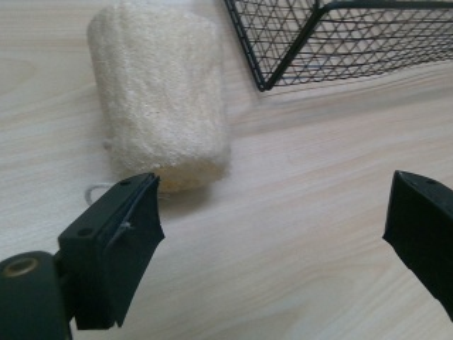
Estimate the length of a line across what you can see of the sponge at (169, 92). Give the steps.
Actual size ≈ 5.4 cm
Edge pixels: (102, 105), (220, 83)
Size in the image = √((220 - 102)² + (105 - 83)²) = 120 px
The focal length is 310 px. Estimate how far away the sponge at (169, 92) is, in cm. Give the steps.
Depth = focal length × actual size / size in the image = 310 × 5.4 / 120 = 13.9 cm
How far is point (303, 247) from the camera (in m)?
0.191
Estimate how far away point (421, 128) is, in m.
0.262
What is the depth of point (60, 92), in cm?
17.6
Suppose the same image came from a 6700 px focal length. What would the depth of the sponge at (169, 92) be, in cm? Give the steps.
Depth = focal length × actual size / size in the image = 6700 × 5.4 / 120 = 301.5 cm
